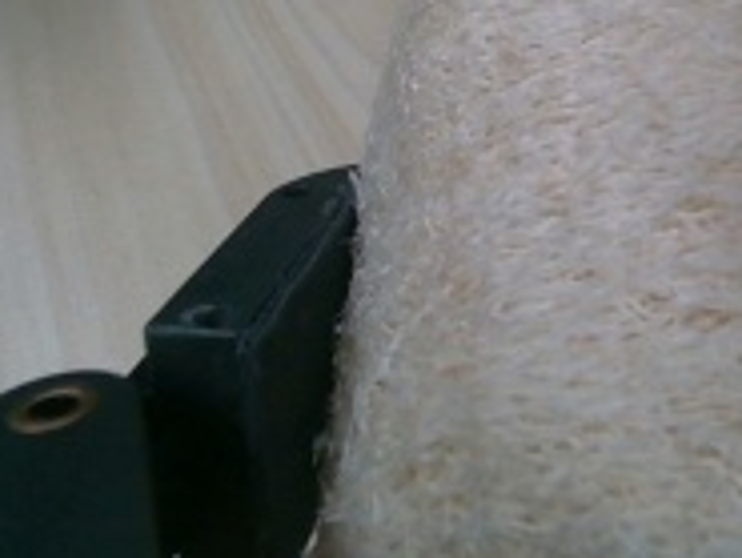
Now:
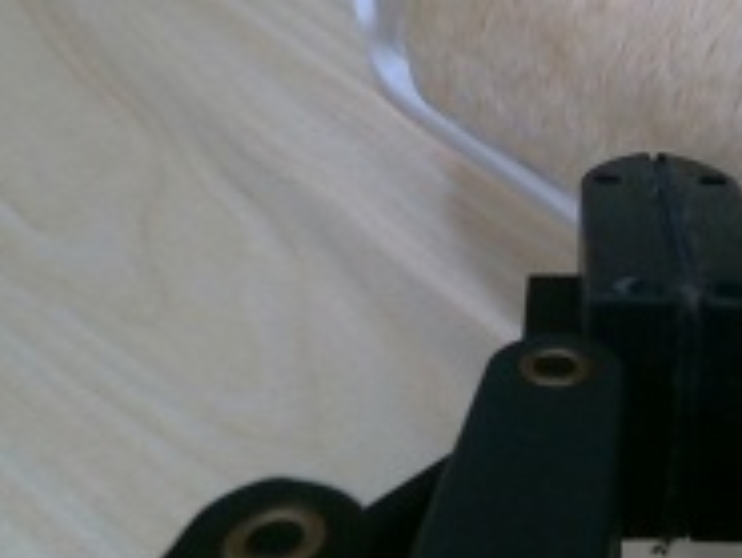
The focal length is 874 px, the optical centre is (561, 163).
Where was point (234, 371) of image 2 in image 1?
out of view
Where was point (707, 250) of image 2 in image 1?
on the gripper
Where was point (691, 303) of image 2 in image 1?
on the gripper
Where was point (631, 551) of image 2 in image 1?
out of view
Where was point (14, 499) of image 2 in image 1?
out of view
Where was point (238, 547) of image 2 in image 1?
on the gripper
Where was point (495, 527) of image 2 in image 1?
on the gripper
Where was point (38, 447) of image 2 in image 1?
out of view
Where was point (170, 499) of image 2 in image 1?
out of view
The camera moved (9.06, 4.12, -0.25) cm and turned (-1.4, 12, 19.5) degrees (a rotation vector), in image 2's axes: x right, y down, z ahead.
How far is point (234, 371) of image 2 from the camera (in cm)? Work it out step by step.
In image 1: out of view, so can't triangulate
Estimated depth ≈ 15.0 cm
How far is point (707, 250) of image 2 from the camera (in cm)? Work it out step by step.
In image 1: it moves with the camera, so can't triangulate
Estimated depth ≈ 8.2 cm
